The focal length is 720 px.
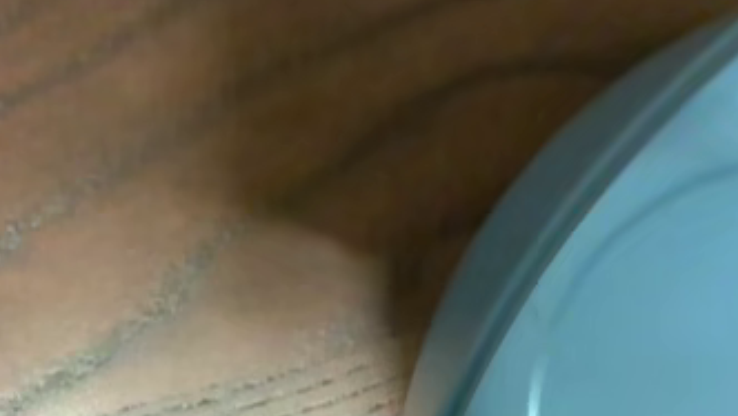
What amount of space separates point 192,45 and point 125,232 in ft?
0.109

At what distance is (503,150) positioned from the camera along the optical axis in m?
0.130

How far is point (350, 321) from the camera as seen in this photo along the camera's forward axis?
13.1 centimetres

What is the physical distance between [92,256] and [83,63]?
32 millimetres

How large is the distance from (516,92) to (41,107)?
0.262ft

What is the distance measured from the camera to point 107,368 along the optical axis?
0.414ft

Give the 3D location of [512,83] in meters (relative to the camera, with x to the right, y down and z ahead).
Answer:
(0.025, -0.022, 0.128)

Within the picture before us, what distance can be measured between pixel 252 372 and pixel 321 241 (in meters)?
0.027

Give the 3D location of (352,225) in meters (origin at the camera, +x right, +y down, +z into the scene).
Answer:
(-0.003, 0.003, 0.128)

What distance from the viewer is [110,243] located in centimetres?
12.4

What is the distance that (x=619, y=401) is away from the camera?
121 millimetres

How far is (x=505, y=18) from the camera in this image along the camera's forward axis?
0.126 m

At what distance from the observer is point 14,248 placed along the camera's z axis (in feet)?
0.399

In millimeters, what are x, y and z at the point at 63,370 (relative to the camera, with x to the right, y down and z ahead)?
(-53, 28, 125)

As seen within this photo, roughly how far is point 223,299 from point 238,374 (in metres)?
0.014

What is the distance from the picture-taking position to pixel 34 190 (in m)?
0.121

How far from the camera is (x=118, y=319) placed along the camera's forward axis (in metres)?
0.125

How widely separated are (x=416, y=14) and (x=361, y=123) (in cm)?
2.1
